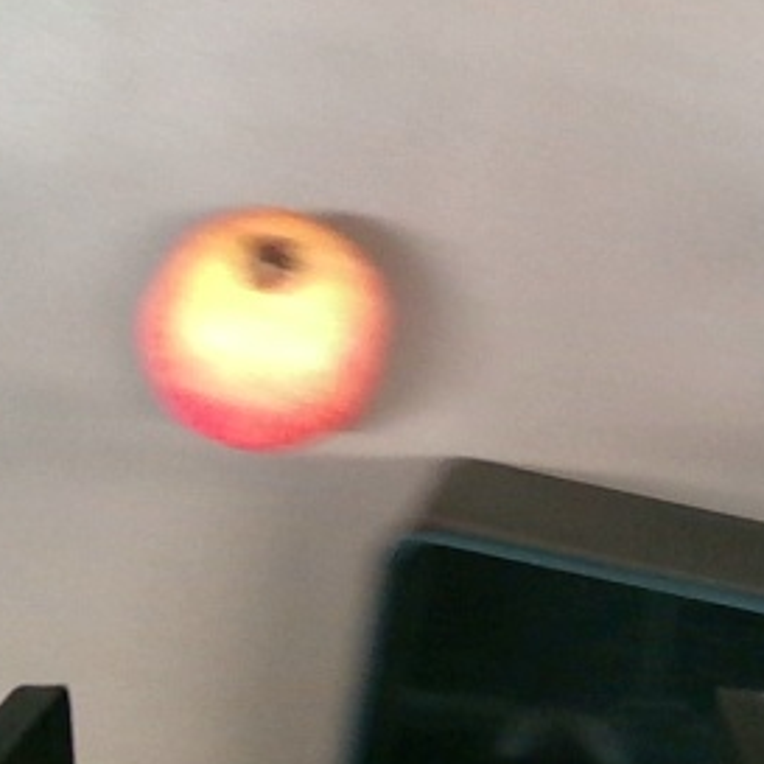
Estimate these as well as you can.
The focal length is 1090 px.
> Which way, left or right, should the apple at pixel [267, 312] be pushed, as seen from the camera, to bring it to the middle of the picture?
right
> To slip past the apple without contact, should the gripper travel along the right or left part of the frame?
right
